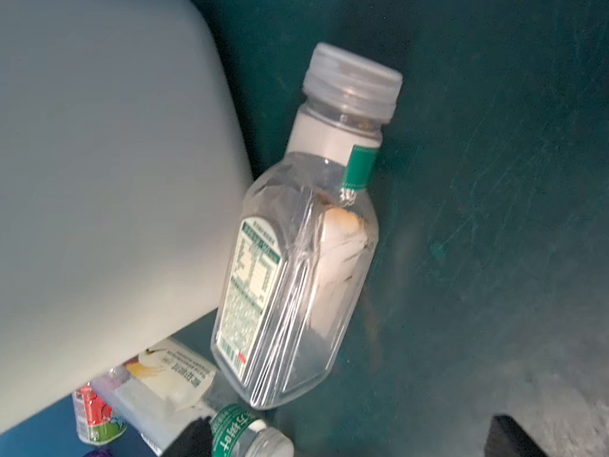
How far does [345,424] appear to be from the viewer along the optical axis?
0.844 ft

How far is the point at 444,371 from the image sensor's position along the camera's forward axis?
190 millimetres

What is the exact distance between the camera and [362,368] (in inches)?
9.16

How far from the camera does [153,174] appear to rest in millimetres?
197

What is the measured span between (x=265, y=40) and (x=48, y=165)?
0.125 metres

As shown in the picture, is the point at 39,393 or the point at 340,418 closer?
the point at 39,393

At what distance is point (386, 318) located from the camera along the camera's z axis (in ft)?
0.685

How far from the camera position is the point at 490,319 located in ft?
0.543

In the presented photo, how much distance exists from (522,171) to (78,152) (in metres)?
0.182

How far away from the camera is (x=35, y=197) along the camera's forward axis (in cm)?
16.1

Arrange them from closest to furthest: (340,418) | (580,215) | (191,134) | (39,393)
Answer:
(580,215), (39,393), (191,134), (340,418)

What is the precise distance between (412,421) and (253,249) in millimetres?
129

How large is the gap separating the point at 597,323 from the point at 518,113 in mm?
80

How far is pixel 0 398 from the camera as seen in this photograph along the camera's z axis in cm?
16.4

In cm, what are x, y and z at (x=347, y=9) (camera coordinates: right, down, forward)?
(2.1, -9.7, 17.8)

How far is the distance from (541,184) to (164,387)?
308 millimetres

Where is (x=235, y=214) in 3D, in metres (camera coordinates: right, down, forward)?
(-0.038, -0.008, 0.230)

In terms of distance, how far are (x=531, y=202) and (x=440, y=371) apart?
94 millimetres

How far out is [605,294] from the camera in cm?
13.1

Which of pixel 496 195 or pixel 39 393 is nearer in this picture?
pixel 496 195

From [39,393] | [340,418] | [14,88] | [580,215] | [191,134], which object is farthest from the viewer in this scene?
[340,418]

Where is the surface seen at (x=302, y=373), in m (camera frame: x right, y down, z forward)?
(0.000, 0.069, 0.201)

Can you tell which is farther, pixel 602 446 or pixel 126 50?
pixel 126 50
